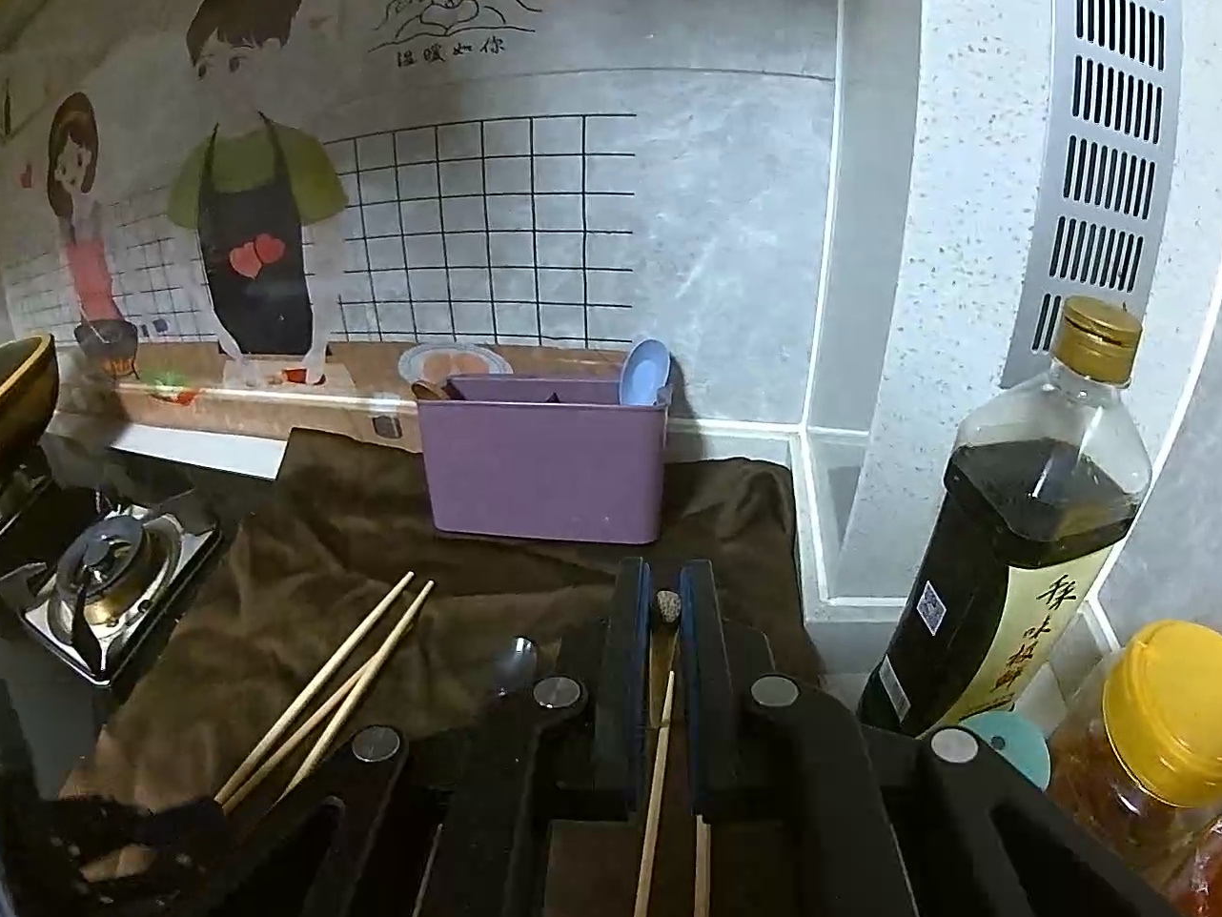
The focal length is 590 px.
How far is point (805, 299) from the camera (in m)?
0.443
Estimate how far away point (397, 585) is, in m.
0.382
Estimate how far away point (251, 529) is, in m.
0.407
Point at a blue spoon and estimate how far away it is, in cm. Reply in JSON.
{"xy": [645, 371], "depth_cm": 45.3}
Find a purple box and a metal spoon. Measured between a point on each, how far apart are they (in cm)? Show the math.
Purple box: pixel (545, 457), depth ~ 40.7 cm
Metal spoon: pixel (517, 662), depth ~ 33.8 cm
Offset across the image ~ 12.6 cm
Depth offset = 40.7 - 33.8 = 6.9 cm
Total distance = sqrt(offset across the image**2 + depth offset**2) = sqrt(12.6**2 + 6.9**2) = 14.4 cm
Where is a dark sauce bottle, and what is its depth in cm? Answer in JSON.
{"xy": [1003, 542], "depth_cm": 19.1}
